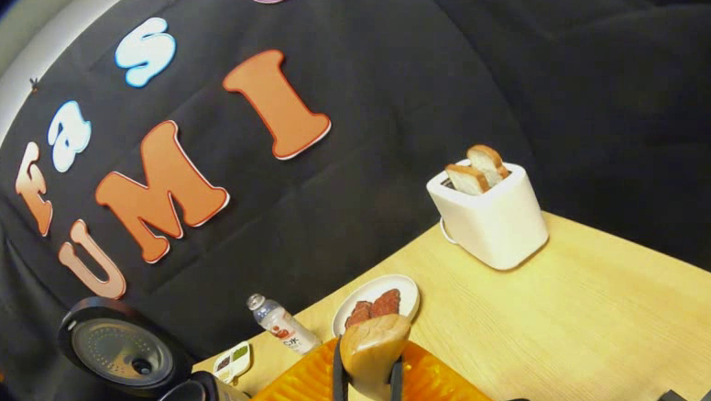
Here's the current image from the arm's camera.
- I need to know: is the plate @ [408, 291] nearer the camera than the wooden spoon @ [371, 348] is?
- no
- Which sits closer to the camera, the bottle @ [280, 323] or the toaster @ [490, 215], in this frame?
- the toaster
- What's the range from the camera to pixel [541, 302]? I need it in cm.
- 35.3 cm
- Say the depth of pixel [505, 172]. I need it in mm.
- 418 mm
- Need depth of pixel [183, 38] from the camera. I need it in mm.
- 586 mm
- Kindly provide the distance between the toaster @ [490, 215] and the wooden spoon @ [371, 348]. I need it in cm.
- 36.6 cm
